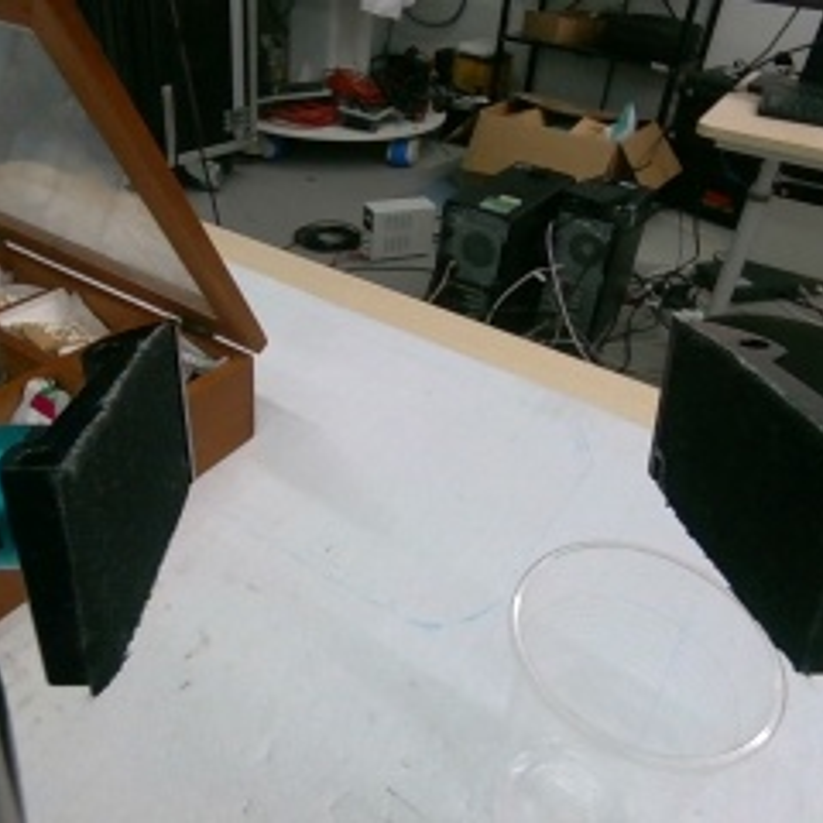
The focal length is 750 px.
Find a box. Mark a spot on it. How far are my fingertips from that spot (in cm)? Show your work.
Where the fingertips would meet: pixel (422, 453), depth ≈ 11.2 cm
Box: pixel (536, 132), depth ≈ 245.8 cm
Ahead = object depth - fingertip depth = 245.8 - 11.2 = 234.6 cm
Right of the fingertips ≈ 56.5 cm
Down from the fingertips ≈ -92.5 cm
Total distance = √(ahead² + right² + down²) = √(234.6² + 56.5² + (-92.5)²) = 258.4 cm
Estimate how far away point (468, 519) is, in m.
0.36
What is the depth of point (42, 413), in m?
0.33
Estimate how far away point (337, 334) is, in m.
0.50
